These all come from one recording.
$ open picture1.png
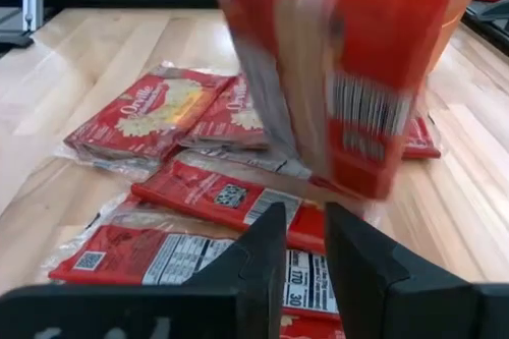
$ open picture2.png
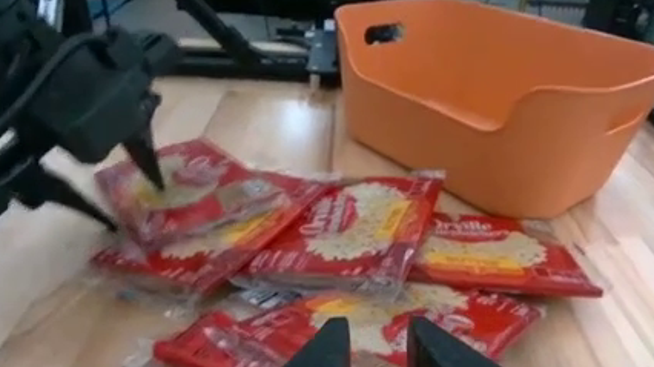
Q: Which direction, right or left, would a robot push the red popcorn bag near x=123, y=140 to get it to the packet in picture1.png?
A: right
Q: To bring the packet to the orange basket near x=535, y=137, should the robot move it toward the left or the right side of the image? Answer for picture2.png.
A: right
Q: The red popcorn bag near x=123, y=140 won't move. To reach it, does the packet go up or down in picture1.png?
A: up
